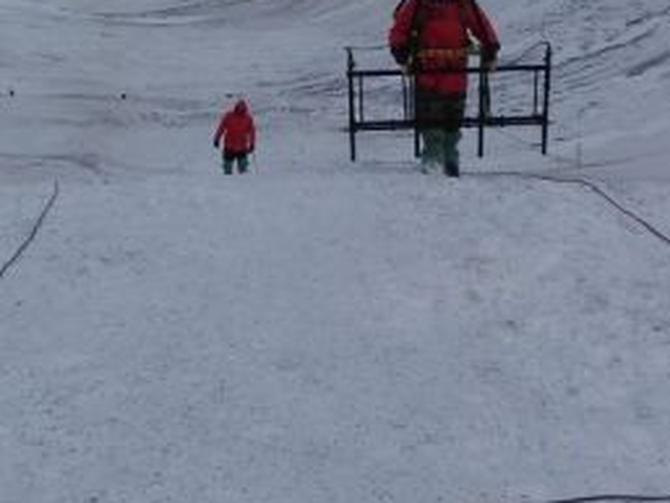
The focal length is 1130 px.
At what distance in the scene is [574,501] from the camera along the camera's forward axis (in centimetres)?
439

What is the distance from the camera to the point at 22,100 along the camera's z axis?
21324 mm

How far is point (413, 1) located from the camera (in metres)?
10.6

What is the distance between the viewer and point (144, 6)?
189 feet
